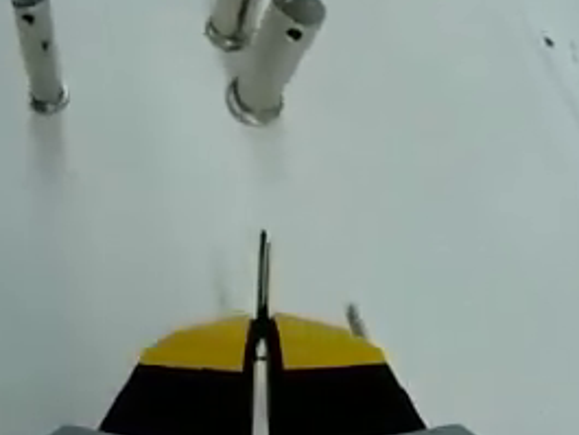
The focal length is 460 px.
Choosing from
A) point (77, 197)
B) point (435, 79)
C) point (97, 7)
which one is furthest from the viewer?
point (435, 79)

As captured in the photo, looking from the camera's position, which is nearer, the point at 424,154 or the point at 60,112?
the point at 60,112

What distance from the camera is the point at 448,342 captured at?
0.657 feet

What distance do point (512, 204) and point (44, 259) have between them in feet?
0.758

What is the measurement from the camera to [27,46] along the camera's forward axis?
0.435 ft

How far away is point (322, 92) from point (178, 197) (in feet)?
0.294

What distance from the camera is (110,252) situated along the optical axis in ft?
0.542

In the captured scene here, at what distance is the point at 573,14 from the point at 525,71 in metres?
0.151

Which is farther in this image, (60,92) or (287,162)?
(287,162)

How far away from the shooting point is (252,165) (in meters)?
0.196

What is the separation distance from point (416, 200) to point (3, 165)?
0.185m

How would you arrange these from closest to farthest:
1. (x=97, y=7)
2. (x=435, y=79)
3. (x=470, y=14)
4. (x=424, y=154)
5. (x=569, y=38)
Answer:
(x=97, y=7), (x=424, y=154), (x=435, y=79), (x=470, y=14), (x=569, y=38)

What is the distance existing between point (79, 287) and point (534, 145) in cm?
26.3

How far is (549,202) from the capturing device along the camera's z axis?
0.823 feet

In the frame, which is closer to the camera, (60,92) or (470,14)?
(60,92)

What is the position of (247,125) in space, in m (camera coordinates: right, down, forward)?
(-0.018, -0.041, 0.201)

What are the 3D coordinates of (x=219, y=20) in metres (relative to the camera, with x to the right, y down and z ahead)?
(-0.032, -0.092, 0.200)

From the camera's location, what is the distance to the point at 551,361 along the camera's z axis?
0.710 feet

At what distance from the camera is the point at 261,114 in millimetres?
200

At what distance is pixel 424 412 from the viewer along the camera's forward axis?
186mm

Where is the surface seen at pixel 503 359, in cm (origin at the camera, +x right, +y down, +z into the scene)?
(10.6, 7.6, 20.7)

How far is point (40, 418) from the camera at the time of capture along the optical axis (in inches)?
5.45

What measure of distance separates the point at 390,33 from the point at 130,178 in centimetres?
17.0
